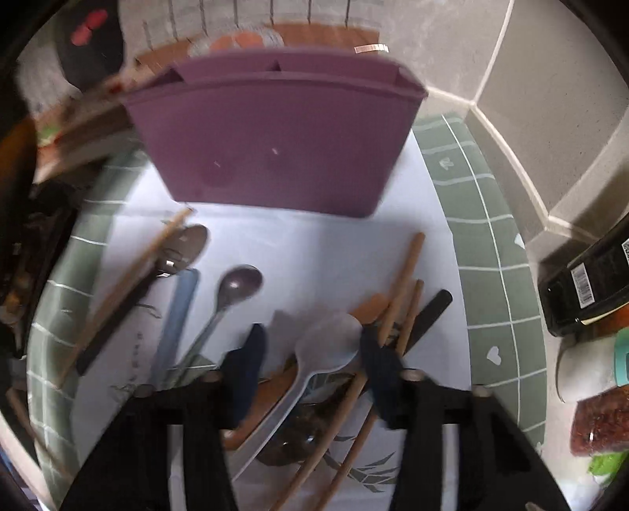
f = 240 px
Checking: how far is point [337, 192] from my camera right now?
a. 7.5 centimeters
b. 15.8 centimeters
b. 15.8 centimeters
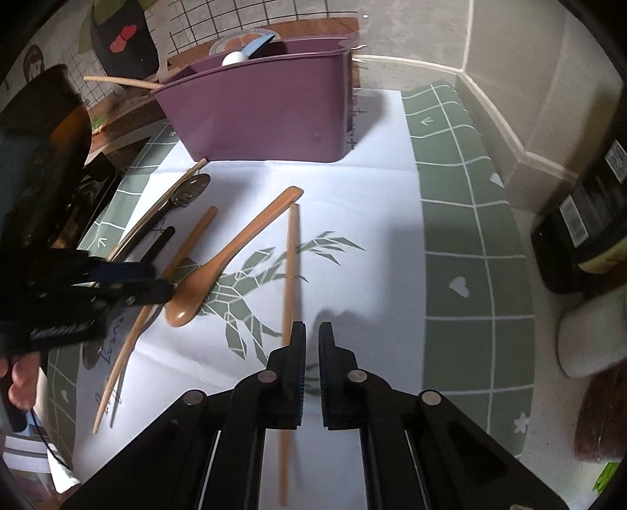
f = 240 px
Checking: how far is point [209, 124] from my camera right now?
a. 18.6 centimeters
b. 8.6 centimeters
a. 18.6 centimeters
